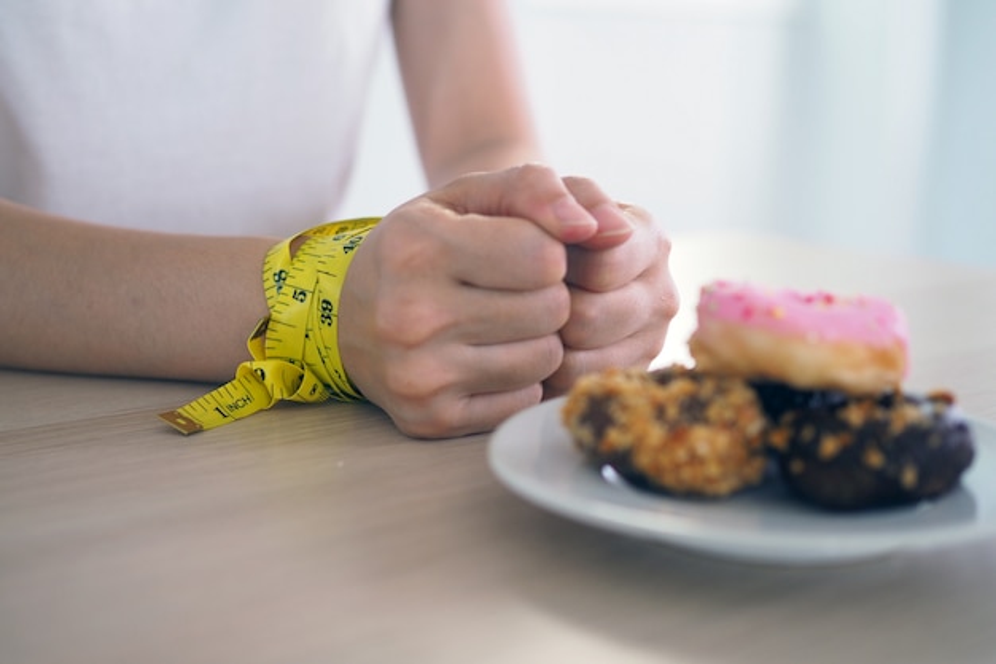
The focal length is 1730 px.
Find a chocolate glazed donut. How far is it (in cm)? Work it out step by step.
Location: (866, 446)
Edge pixels: (767, 437), (974, 454)
Span in the image = sqrt((974 - 767)**2 + (454 - 437)**2) = 208 px
Actual span ~ 6.8 cm
Distance = focal length * actual span / span in the image = 1730 * 6.8 / 208 = 56.6 cm
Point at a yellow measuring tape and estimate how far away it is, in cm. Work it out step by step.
Location: (290, 333)
Edge pixels: (196, 432), (358, 218)
Span in the image = sqrt((358 - 196)**2 + (432 - 218)**2) = 268 px
Actual span ~ 11.8 cm
Distance = focal length * actual span / span in the image = 1730 * 11.8 / 268 = 76.2 cm
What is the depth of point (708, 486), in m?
0.575
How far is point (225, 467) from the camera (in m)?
0.668
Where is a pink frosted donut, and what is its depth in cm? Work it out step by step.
Location: (801, 338)
Edge pixels: (699, 324), (907, 352)
Span in the image = sqrt((907 - 699)**2 + (352 - 324)**2) = 210 px
Actual span ~ 7.1 cm
Distance = focal length * actual span / span in the image = 1730 * 7.1 / 210 = 58.5 cm
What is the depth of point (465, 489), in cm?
64.5
